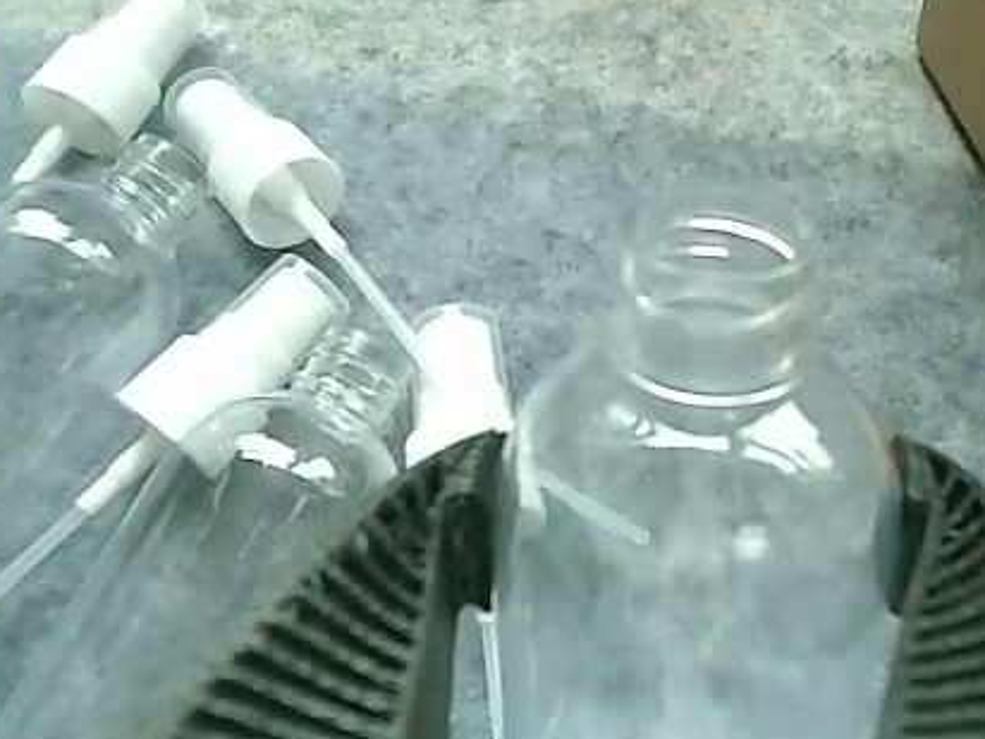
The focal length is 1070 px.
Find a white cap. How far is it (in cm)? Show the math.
Pixel: (264, 163)
Endpoints: (213, 191), (284, 120)
Size in the image = √((284 − 213)² + (191 − 120)²) = 100 px
Actual size ≈ 2.0 cm
Distance from the camera = focal length × actual size ÷ size in the image = 1070 × 2.0 ÷ 100 = 21.4 cm
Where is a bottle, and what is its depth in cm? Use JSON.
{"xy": [56, 347], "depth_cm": 21.8}
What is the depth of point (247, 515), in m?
0.20
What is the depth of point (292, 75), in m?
0.25
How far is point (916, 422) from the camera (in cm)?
21.1
